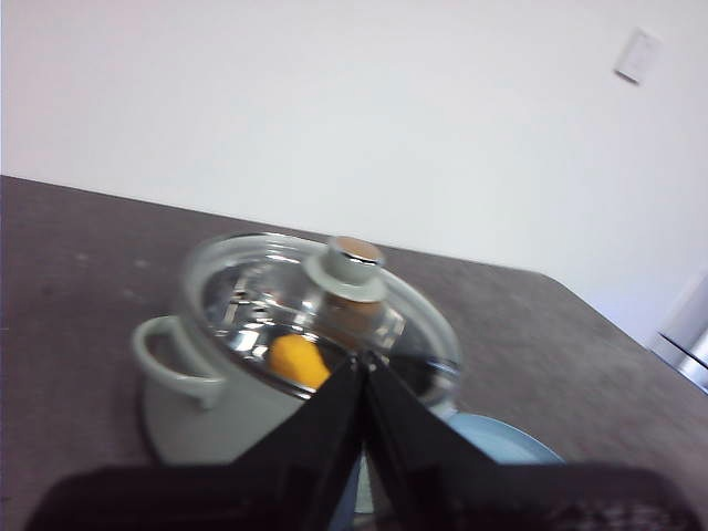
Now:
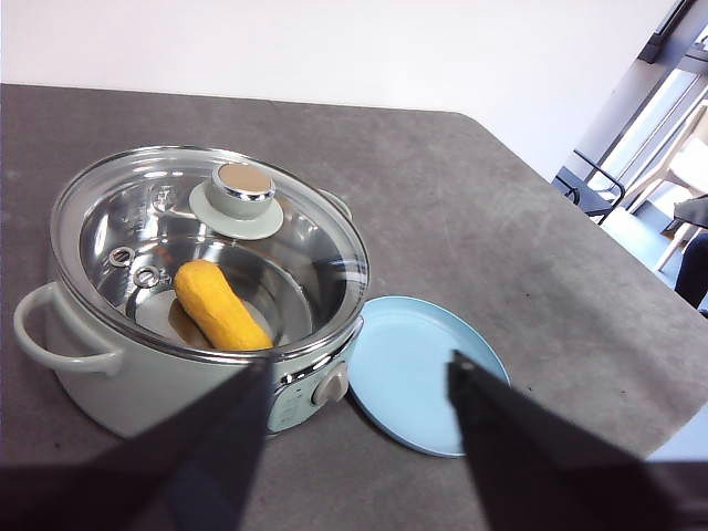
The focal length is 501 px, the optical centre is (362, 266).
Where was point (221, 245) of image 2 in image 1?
[314, 335]
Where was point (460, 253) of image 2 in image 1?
[549, 394]
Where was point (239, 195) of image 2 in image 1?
[353, 258]
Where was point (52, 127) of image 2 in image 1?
[181, 236]
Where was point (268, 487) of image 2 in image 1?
out of view
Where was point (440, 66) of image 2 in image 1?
[523, 227]
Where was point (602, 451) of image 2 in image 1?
on the gripper
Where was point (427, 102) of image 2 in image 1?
[509, 259]
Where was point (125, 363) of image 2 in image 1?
[223, 393]
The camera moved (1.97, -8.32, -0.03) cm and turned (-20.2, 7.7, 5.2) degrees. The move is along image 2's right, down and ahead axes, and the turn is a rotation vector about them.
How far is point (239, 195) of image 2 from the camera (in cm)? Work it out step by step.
Match in image 1: (353, 258)
Lens distortion: small
With the camera's turn undone = (353, 258) rotated by (20.2, -7.7, -5.2) degrees = (272, 75)
Disparity in y = 75 − 195 = -120 px
Pixels from centre = 75 − 266 = -191 px
Depth = (focal length × move down − pixels from centre × move ahead) ÷ disparity = (501 × (-8.32) − (-191) × (-0.03)) ÷ (-120) = (-4168.32 − 5.73) ÷ (-120) = -4174.05 ÷ (-120) = 34.8 cm
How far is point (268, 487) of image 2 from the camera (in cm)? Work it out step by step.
Match in image 1: out of view, so can't triangulate
Estimated depth ≈ 40.4 cm
